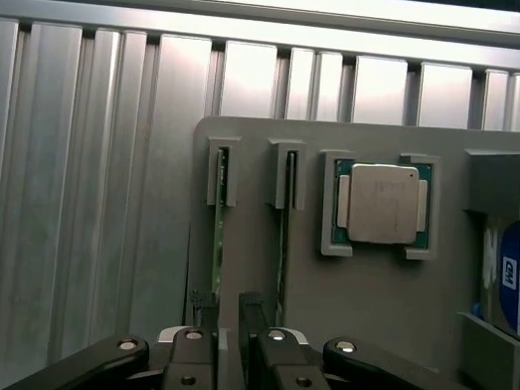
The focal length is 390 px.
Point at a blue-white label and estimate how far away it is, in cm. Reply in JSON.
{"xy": [512, 263], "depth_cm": 19.8}
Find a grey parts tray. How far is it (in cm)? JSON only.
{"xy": [395, 295], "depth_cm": 22.6}
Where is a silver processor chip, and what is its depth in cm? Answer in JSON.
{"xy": [384, 190], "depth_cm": 21.3}
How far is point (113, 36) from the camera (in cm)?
23.6
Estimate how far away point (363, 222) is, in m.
0.214
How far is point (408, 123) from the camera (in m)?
0.239
